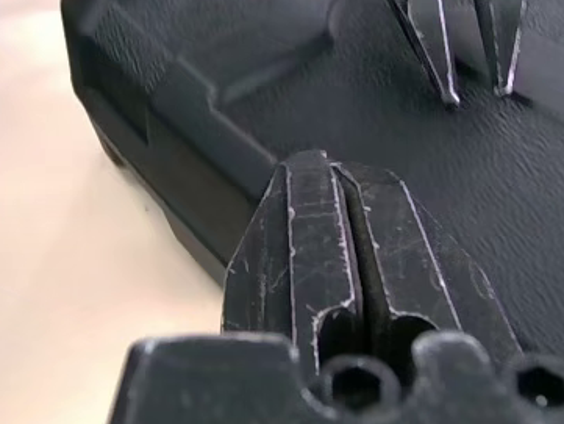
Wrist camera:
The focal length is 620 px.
**Question:** Let me know the depth of pixel (339, 274).
**Answer:** The z-distance from the camera to pixel (339, 274) is 2.6in.

**Question:** Tell me the distance between pixel (77, 247) and pixel (175, 304).
**Answer:** The Euclidean distance from pixel (77, 247) to pixel (175, 304) measures 1.5in.

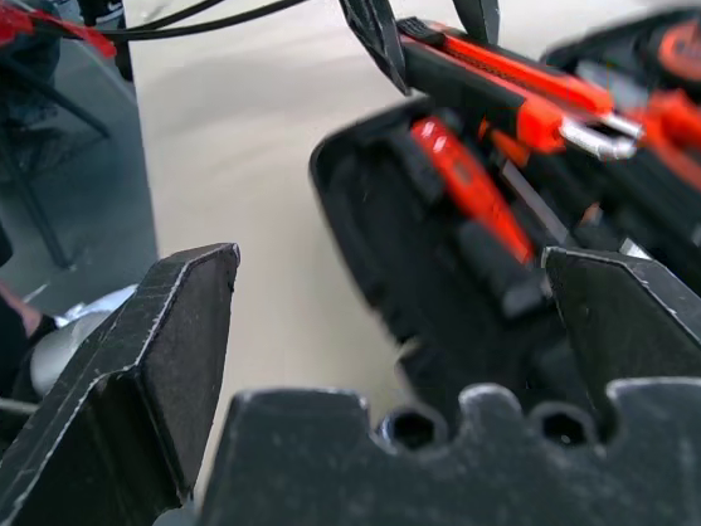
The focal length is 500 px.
**Question:** Let me know the depth of pixel (199, 288).
**Answer:** The z-distance from the camera to pixel (199, 288) is 3.1in.

**Question:** Tell me the distance between pixel (622, 66) and pixel (505, 329).
**Answer:** The Euclidean distance from pixel (622, 66) to pixel (505, 329) measures 7.4in.

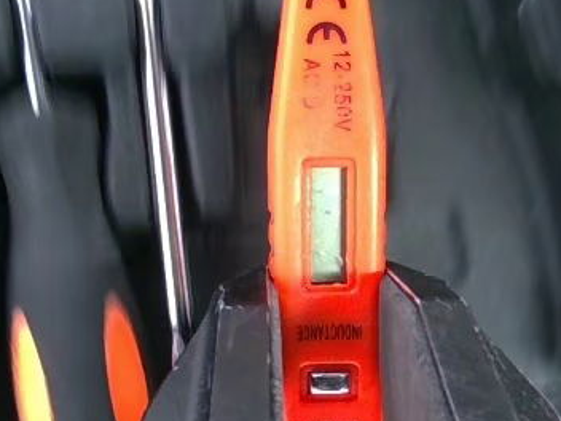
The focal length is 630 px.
**Question:** Let me know the depth of pixel (66, 112).
**Answer:** The z-distance from the camera to pixel (66, 112) is 4.5in.

**Question:** Tell me the distance between pixel (410, 201) and pixel (337, 31).
**Answer:** The Euclidean distance from pixel (410, 201) to pixel (337, 31) measures 2.2in.

